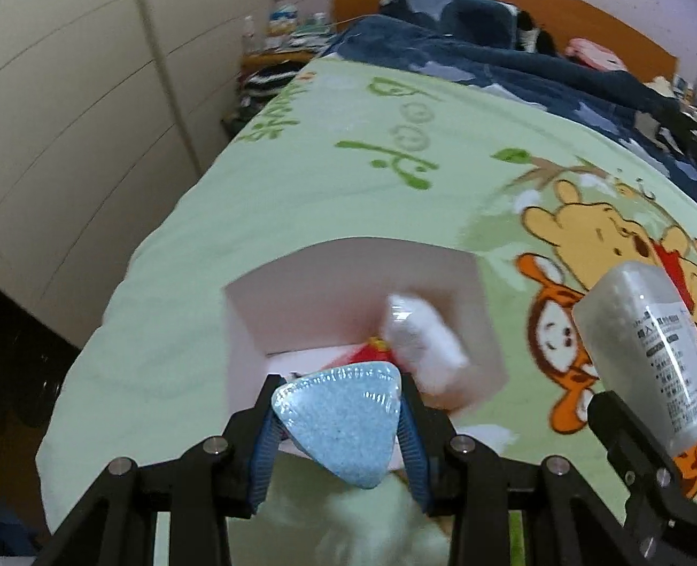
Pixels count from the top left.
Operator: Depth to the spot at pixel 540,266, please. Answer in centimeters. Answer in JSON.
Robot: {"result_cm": 44.4}
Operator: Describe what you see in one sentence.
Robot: Black gripper fingers hold a light blue rounded triangular object in front of an open white box on a bed with a green cartoon-print cover, with a translucent white labelled container to the right.
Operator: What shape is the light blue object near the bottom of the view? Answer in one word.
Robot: Triangular
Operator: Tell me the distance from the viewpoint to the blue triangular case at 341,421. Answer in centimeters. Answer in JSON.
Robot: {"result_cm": 9.3}
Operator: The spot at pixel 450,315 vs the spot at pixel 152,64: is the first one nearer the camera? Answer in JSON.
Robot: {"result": true}
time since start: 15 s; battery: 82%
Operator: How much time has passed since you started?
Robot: 15 seconds have passed since the start.
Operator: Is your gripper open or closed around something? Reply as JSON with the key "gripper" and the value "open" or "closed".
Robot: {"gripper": "closed"}
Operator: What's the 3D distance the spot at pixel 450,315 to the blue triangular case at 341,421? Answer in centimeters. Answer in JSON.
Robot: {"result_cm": 20.6}
